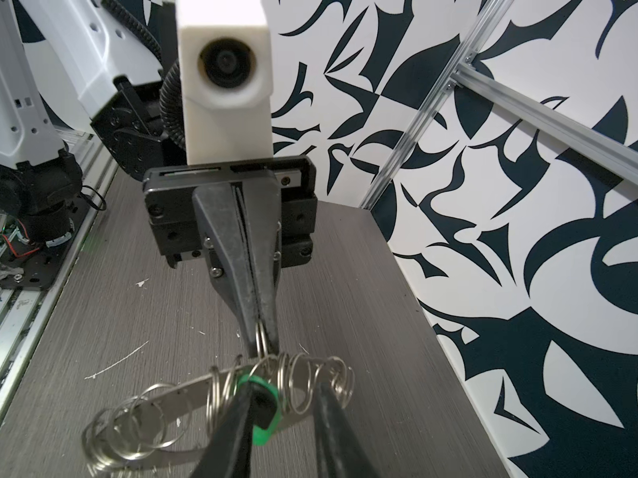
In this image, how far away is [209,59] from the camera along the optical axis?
95mm

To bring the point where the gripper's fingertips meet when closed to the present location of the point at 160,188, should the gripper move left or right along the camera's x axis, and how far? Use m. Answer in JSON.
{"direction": "left", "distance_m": 0.068}

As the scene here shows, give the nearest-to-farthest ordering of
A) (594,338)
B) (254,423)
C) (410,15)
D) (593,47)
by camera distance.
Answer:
(254,423) < (594,338) < (593,47) < (410,15)

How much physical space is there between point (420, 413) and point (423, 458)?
0.064 metres

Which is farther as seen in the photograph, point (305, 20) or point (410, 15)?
point (410, 15)

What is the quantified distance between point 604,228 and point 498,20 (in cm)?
46.8

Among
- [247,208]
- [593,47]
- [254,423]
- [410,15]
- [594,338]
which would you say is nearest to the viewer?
[254,423]

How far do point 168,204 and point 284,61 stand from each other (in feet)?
1.960

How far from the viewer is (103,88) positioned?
0.202 m

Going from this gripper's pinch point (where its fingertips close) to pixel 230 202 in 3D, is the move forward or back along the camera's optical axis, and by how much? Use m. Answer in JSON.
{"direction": "forward", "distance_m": 0.038}

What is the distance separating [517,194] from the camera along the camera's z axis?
573 mm

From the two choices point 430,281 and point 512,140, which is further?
point 430,281

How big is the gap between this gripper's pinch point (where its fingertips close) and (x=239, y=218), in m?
0.075

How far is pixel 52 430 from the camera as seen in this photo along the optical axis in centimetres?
25.5

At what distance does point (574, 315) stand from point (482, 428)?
0.239 m

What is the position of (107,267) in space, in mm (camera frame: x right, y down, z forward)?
(-347, 44, 397)

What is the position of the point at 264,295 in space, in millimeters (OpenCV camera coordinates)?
(-24, 23, 113)

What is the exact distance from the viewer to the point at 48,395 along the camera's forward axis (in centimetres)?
27.0

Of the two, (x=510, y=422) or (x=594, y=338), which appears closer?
(x=594, y=338)

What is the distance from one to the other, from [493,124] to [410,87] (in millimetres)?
218

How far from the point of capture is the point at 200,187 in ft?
0.433

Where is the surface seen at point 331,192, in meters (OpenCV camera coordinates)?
(0.031, -0.141, 0.890)

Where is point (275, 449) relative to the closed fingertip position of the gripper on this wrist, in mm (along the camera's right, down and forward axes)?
(-46, 210, 253)

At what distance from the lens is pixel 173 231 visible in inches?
5.86

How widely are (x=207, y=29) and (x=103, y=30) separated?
0.199 m

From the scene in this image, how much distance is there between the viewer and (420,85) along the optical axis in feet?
2.392

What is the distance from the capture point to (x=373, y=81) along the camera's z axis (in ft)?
2.258
